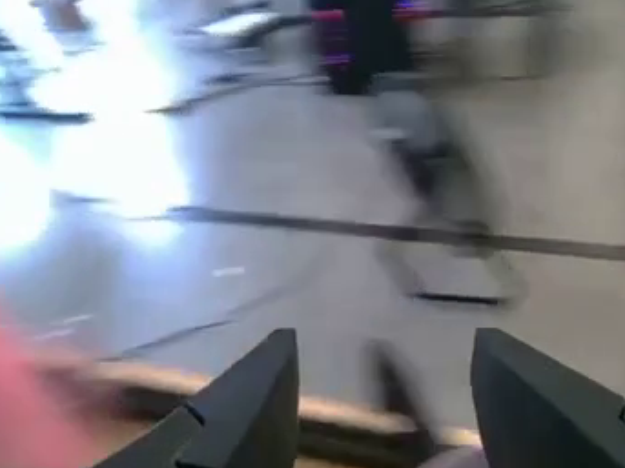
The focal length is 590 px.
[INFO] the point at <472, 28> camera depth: 320.6 cm
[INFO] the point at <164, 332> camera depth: 172.1 cm
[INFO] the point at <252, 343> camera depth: 163.0 cm
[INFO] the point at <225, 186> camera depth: 235.5 cm
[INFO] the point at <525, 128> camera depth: 238.7 cm
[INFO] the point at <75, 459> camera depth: 37.9 cm
